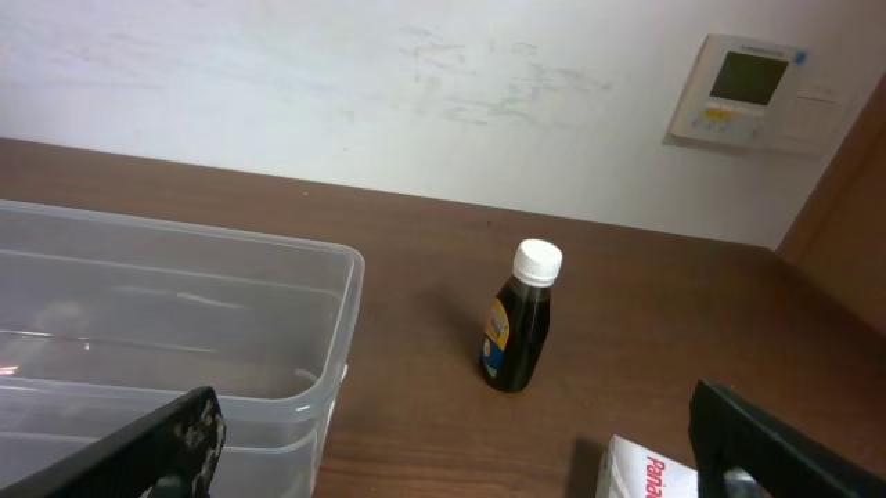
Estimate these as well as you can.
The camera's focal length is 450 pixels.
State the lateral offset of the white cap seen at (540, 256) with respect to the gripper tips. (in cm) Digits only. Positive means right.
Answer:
6.5
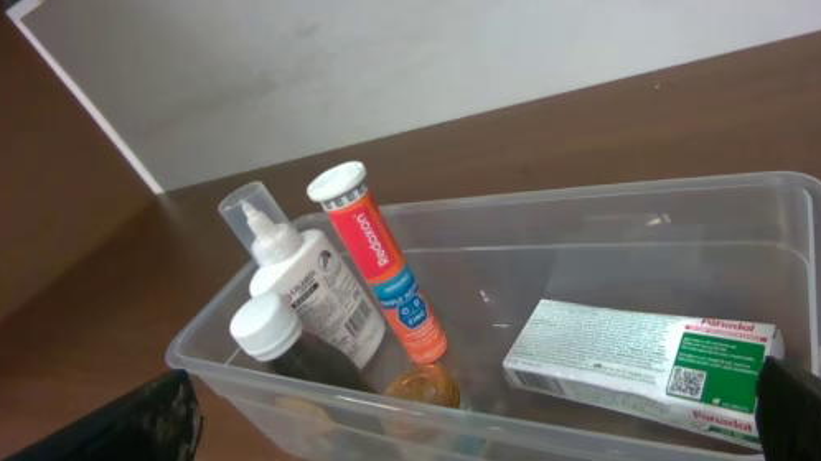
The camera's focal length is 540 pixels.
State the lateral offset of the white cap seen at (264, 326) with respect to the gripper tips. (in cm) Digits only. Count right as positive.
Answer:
-9.3
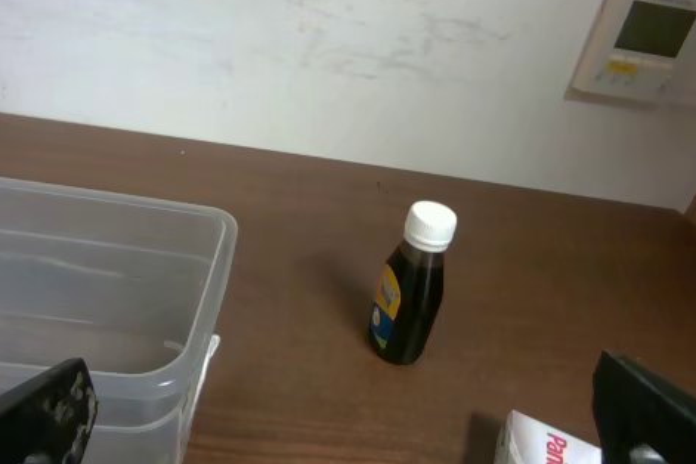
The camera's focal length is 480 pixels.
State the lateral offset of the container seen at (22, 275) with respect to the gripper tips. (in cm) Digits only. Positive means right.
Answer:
-19.0
